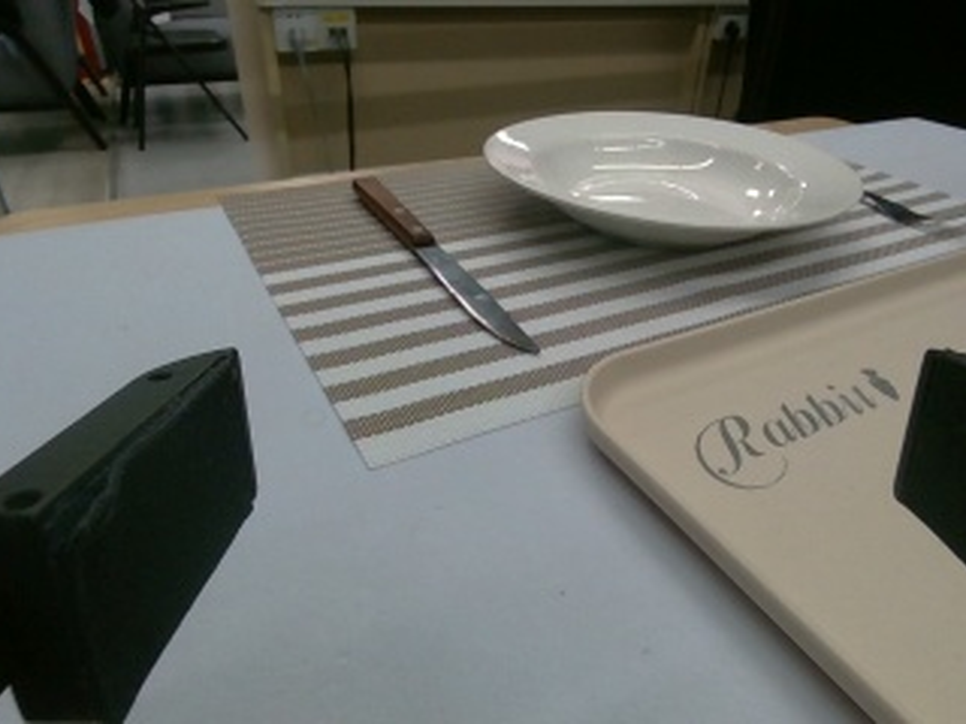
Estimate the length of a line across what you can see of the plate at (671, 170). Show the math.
True size: about 19.8 cm
Edges: (485, 156), (860, 203)
Size in the image = sqrt((860 - 485)^2 + (203 - 156)^2) = 378 px
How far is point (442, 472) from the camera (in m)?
0.21
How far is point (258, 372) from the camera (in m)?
0.25
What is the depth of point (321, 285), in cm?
30.6
